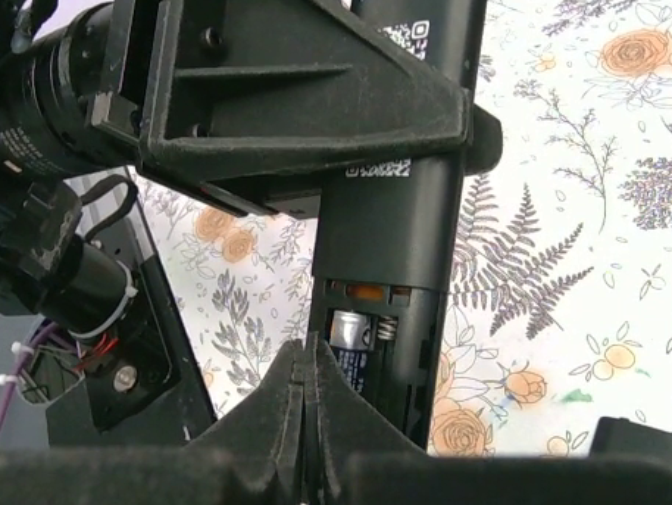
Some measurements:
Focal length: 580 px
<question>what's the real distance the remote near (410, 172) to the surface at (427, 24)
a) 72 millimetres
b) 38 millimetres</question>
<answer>b)</answer>
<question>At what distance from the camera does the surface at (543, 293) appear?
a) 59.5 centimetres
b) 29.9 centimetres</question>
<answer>b)</answer>
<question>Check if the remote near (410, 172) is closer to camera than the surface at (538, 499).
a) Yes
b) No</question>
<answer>b)</answer>
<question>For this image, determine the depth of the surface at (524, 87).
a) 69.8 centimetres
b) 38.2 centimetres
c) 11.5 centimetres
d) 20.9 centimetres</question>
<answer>b)</answer>
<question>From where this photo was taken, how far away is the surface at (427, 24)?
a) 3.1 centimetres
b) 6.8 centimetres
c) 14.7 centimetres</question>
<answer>c)</answer>
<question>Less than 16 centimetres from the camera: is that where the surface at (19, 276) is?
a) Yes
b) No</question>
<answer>b)</answer>
